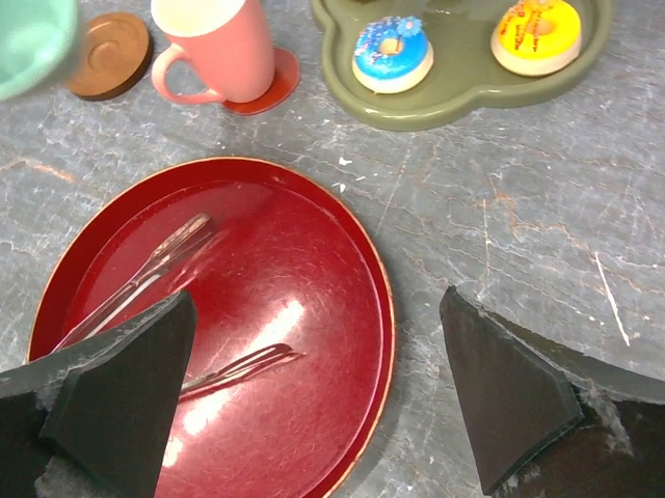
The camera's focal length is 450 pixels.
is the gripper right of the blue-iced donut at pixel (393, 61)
No.
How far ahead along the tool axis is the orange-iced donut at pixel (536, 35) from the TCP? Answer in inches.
10.9 in.
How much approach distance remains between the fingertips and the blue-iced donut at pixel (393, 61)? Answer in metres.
0.278 m.
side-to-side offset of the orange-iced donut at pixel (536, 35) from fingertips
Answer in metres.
0.173 m right.
